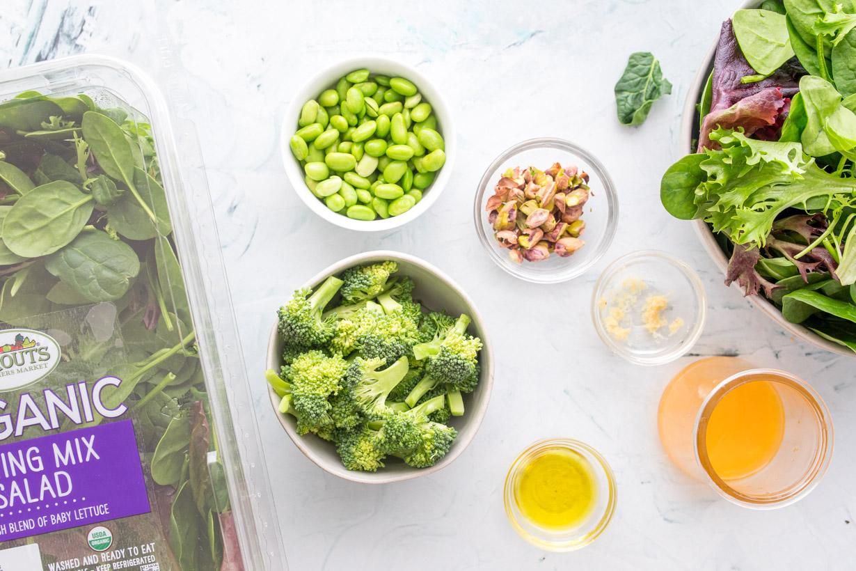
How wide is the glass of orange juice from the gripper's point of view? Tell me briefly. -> 0.075 m
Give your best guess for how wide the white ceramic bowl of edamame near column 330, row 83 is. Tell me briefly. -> Around 0.098 m, I'd say.
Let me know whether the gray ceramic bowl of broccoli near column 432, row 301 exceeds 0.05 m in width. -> Yes
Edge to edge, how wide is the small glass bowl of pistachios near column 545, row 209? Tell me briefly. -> Maybe 0.082 m.
